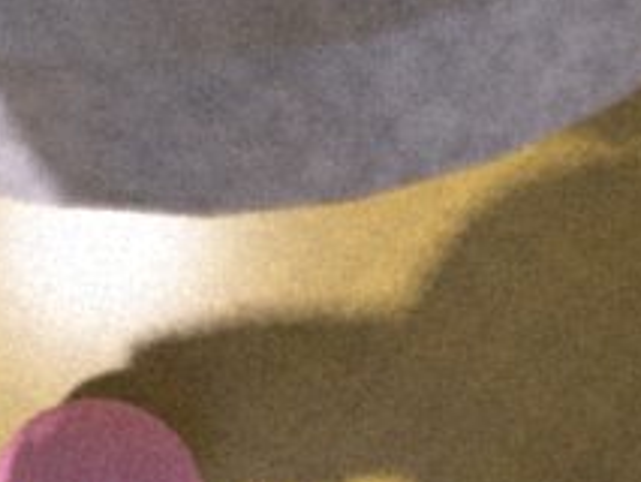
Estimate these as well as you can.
**Question:** please estimate depth for the surface at (176,320)
**Answer:** 6.0 inches.

**Question:** please estimate depth for the surface at (157,393)
**Answer:** 6.1 inches.

**Question:** From the viewpoint of this shot, is the surface at (618,185) under 8.8 inches away? Return a boolean.
**Answer:** True

**Question:** Checking: how far is the surface at (534,435) from my camera right now?
**Answer:** 6.3 inches.

**Question:** i need the depth for the surface at (157,263)
**Answer:** 6.0 inches.

**Question:** what is distance between the surface at (534,435) and the surface at (1,347)
**Answer:** 4.7 inches.

